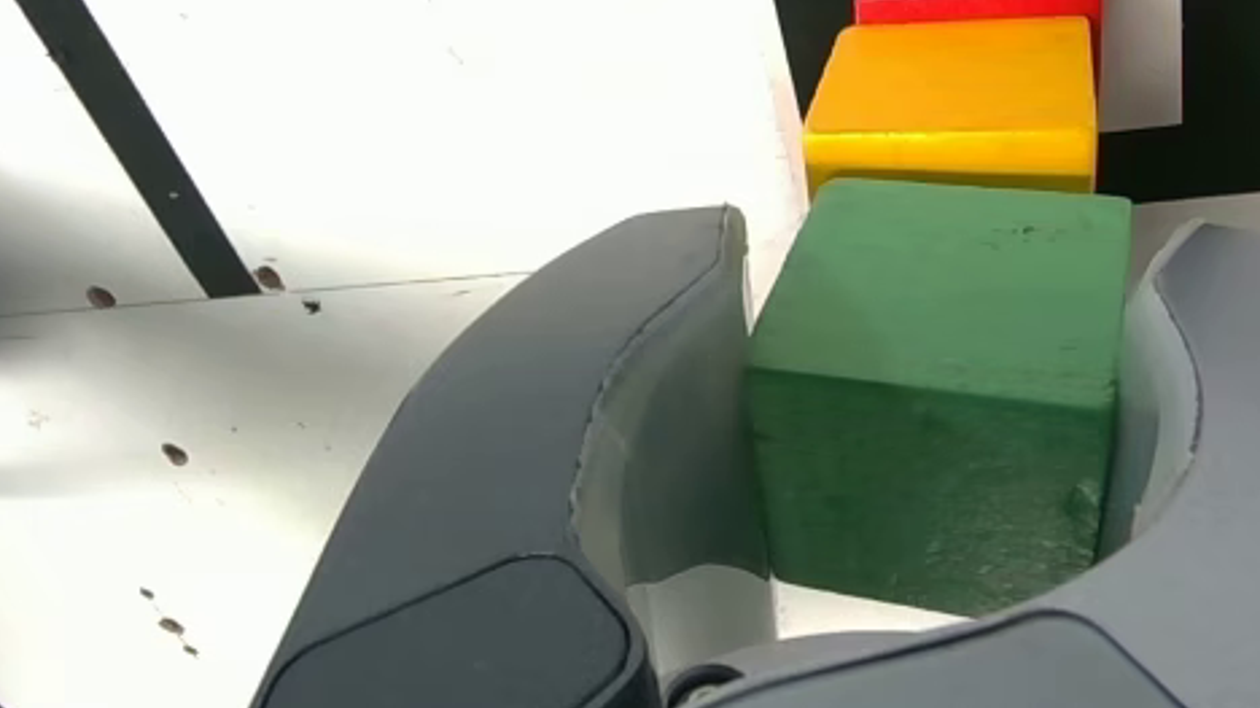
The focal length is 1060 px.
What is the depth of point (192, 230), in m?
0.295
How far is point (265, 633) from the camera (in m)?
0.423
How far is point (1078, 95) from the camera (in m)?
0.145
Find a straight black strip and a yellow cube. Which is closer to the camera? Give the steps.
Straight black strip: pixel (87, 71), depth ≈ 26.9 cm
Yellow cube: pixel (984, 100), depth ≈ 14.8 cm
Compare the depths: 14.8 < 26.9
Closer to the camera: yellow cube
